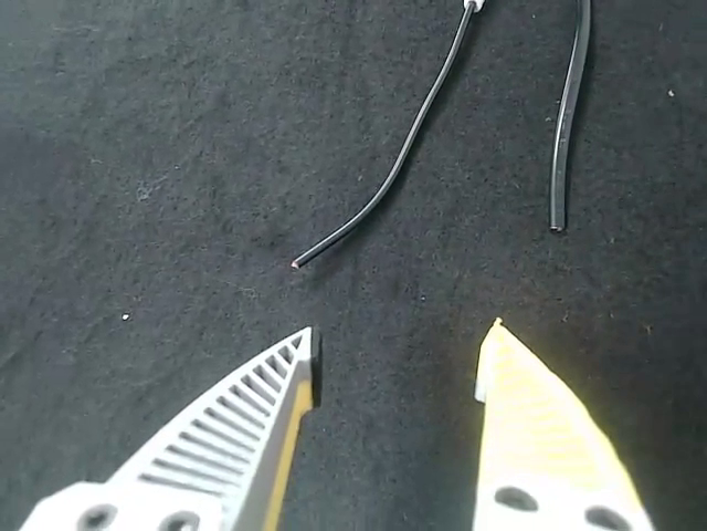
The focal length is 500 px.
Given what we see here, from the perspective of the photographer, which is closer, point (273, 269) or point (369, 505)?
point (369, 505)

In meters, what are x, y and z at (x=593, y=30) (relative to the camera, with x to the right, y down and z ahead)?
(0.097, -0.088, 0.194)

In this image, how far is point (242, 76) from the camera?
0.219 meters

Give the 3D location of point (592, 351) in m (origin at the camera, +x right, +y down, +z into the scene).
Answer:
(0.079, 0.029, 0.158)

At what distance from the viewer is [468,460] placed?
15.5cm

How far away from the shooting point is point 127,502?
0.075m

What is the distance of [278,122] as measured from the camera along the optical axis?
0.208 m

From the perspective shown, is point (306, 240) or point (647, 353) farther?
point (306, 240)

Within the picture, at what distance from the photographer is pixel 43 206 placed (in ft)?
0.708

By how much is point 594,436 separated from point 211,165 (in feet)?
0.550

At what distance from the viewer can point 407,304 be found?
0.173 m

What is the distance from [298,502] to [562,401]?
96 millimetres

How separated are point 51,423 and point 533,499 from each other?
173mm

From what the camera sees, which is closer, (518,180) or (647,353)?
(647,353)

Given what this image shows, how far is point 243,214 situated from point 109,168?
0.219 ft

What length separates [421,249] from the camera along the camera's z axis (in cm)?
17.9

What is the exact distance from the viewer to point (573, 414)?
9.7 centimetres
